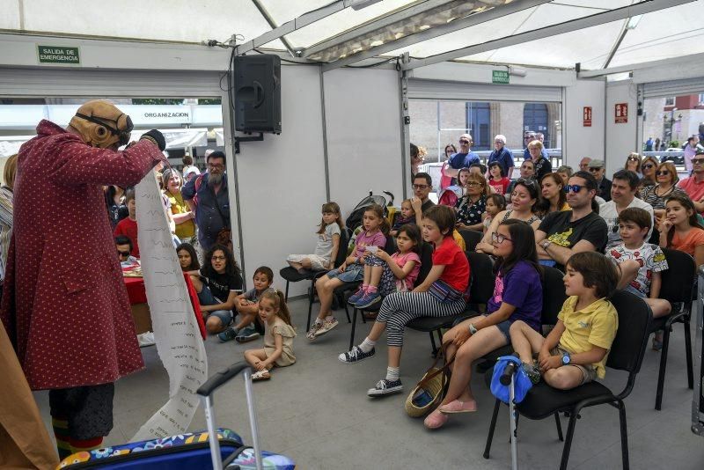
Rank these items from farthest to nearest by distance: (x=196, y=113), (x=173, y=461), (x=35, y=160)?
(x=196, y=113)
(x=35, y=160)
(x=173, y=461)

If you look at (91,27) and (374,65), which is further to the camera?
(374,65)

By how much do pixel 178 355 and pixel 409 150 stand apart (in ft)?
15.5

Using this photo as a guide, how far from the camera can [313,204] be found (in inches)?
237

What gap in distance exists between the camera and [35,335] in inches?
76.2

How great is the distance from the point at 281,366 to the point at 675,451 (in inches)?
96.8

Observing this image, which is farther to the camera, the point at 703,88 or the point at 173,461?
the point at 703,88

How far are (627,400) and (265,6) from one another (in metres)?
4.21

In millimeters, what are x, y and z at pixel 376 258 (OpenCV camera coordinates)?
(181, 175, 4270)

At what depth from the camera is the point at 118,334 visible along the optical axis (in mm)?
2150

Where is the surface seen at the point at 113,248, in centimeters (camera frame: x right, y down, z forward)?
(-90, 5, 215)

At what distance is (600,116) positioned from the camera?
852cm

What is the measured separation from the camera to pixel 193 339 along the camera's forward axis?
243 centimetres

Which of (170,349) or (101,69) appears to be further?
(101,69)

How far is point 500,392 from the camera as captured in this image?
8.09 ft

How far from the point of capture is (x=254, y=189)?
18.5ft

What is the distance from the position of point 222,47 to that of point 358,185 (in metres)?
2.01

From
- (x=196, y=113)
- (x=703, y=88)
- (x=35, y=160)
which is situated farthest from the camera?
(x=196, y=113)

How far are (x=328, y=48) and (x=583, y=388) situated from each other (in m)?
3.92

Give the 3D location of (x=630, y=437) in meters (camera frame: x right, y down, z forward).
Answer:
(1.39, 1.01, 2.84)

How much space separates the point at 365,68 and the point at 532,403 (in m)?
4.56

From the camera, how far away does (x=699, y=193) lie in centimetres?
547

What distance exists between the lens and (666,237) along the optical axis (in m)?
3.86
